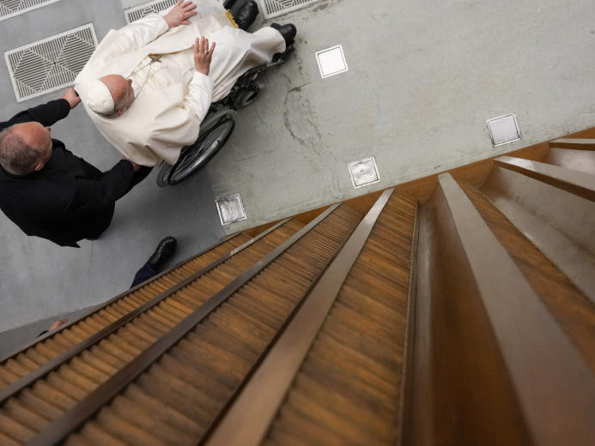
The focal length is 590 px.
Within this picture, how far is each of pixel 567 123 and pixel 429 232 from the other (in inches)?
65.9

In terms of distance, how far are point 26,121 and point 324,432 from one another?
8.75ft

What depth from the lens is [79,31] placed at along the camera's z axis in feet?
13.1

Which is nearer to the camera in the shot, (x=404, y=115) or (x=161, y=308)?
(x=161, y=308)

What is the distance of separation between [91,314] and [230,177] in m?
1.69

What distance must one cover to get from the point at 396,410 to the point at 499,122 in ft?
9.58

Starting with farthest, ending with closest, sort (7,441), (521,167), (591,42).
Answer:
(591,42) → (521,167) → (7,441)

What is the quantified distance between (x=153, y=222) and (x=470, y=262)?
9.75 ft

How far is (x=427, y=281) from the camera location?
1831mm

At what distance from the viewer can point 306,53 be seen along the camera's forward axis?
381cm

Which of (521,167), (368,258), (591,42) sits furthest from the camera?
(591,42)

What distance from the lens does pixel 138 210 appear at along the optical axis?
4.03m

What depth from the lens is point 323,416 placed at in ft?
3.63

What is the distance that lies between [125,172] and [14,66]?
1583 millimetres

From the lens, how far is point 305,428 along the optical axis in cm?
106

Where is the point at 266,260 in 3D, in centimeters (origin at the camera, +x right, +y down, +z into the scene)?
(-13, 15, 243)

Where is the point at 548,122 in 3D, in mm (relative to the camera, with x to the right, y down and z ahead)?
(1545, -622, 3627)

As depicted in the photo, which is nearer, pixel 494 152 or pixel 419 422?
pixel 419 422

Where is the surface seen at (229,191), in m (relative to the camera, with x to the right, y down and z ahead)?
(-0.46, -0.21, 3.95)

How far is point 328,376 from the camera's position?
1.25 metres

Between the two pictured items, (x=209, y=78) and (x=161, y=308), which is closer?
(x=161, y=308)

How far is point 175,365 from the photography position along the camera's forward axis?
1.56 meters

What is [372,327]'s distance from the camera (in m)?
1.52
